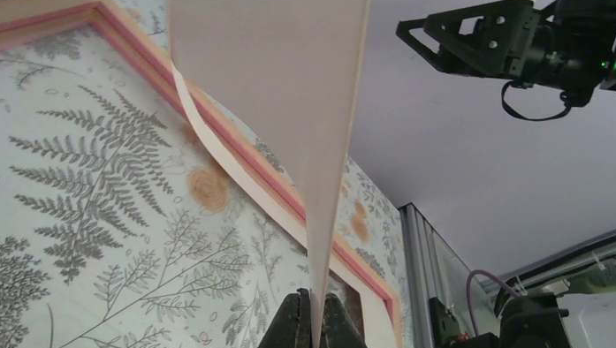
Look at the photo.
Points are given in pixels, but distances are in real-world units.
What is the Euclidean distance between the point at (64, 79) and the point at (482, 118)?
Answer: 59.0 centimeters
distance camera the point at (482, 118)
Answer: 63.3 centimeters
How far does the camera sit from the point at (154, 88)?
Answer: 33.3 centimeters
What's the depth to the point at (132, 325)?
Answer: 21.3 centimeters
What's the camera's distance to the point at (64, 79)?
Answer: 26.3 centimeters
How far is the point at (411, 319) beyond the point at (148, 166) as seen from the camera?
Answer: 21.2 centimeters
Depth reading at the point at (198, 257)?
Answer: 27.6 centimeters
